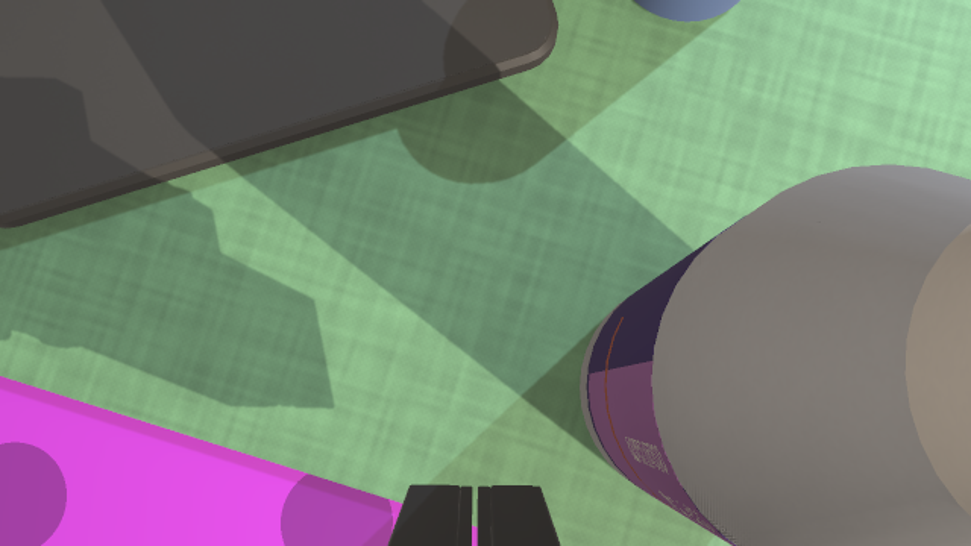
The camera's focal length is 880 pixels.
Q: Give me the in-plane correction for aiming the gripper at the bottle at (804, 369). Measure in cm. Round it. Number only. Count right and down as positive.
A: (+3, -5)
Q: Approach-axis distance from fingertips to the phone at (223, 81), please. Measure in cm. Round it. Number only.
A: 7
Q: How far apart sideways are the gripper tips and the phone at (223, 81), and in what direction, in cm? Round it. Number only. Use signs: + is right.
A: -6
